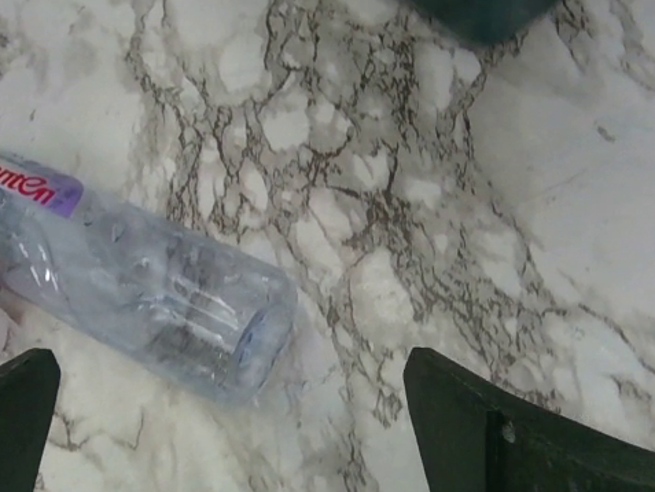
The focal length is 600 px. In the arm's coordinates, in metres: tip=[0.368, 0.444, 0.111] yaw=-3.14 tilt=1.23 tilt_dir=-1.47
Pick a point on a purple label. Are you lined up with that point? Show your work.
Purple label: pixel (17, 175)
Going straight down, the gripper lands at: (296, 408)
Error right in the picture ~ -0.100 m
Error up in the picture ~ 0.090 m
Picture right, in the arm's axes = (cos(yaw), sin(yaw)) = (cos(-3.14), sin(-3.14)) = (-1.000, -0.002)
Picture up, in the arm's axes = (-sin(yaw), cos(yaw)) = (0.002, -1.000)
Move = error right * picture right + error up * picture up = -0.100 * (-1.000, -0.002) + 0.090 * (0.002, -1.000) = (0.100, -0.090) m
Goal = tip + move = (0.368, 0.444) + (0.100, -0.090) = (0.468, 0.354) m
Length of the move = sqrt(0.100**2 + (-0.090)**2) = 0.135 m
Lined up (within 0.02 m)? 0.135 >= 0.02, so no
